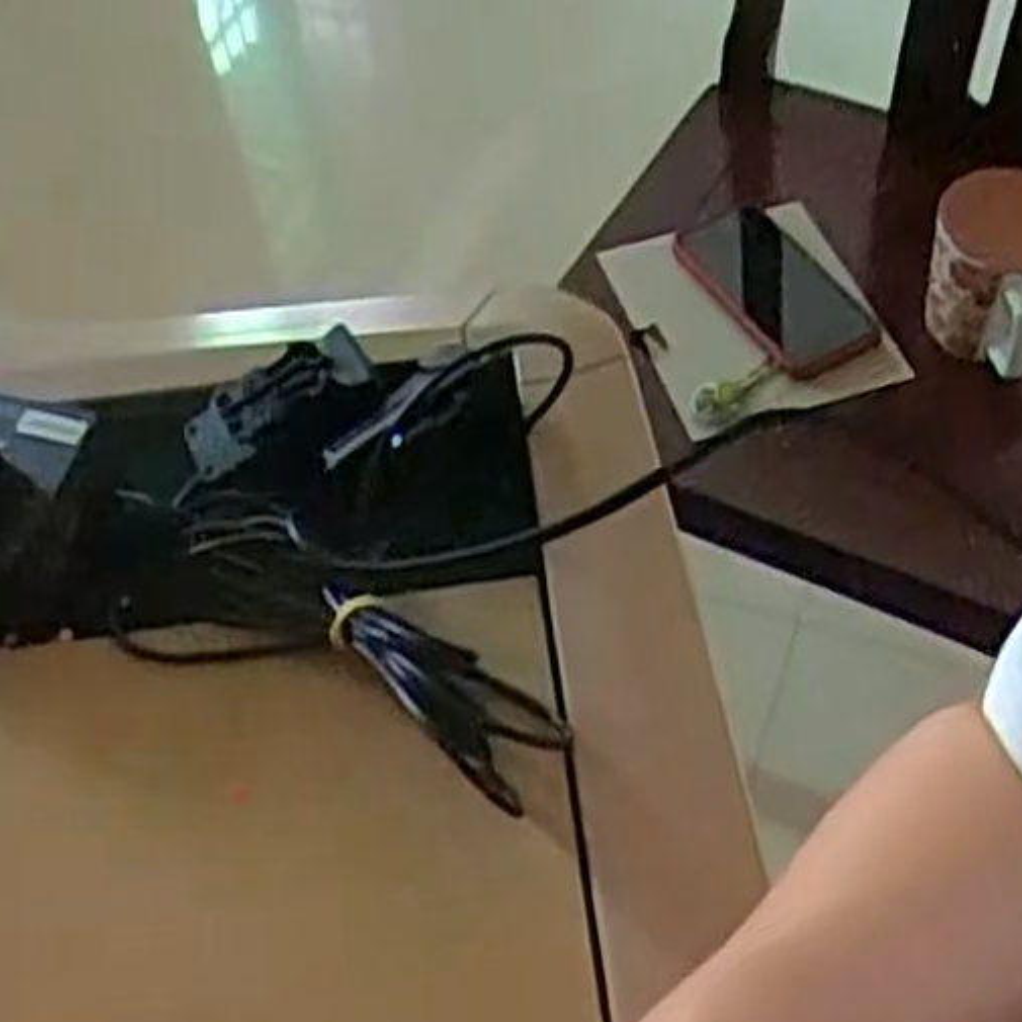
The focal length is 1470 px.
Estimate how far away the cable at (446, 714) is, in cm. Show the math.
Endpoints: (332, 586), (547, 750)
True size ~ 9.0 cm
Size in pixels = sqrt((547 - 332)**2 + (750 - 586)**2) = 270 px
Distance from the camera = focal length * true size / size in pixels = 1470 * 9.0 / 270 = 49.0 cm
